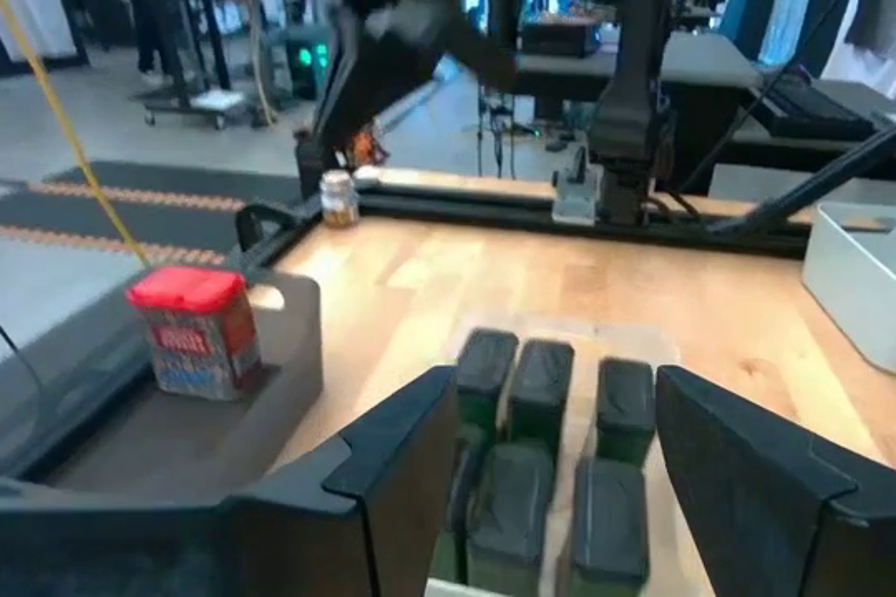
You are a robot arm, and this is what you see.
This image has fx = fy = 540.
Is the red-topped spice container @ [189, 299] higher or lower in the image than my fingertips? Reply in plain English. In the image, the red-topped spice container @ [189, 299] appears higher than the fingertips.
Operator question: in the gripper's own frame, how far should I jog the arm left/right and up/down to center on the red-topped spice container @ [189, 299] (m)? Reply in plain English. Shift 0.217 metres to the left and 0.062 metres down.
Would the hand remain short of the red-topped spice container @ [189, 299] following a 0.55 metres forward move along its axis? no
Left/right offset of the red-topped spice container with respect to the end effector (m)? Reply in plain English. 0.217 metres to the left.
